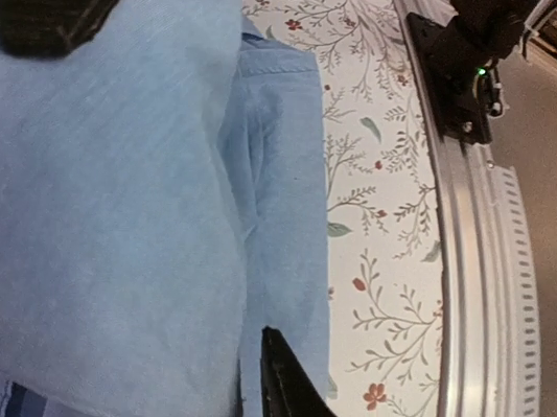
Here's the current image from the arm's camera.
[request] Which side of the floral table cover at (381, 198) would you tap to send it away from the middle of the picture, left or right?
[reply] left
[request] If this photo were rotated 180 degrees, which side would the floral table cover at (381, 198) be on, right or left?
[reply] left
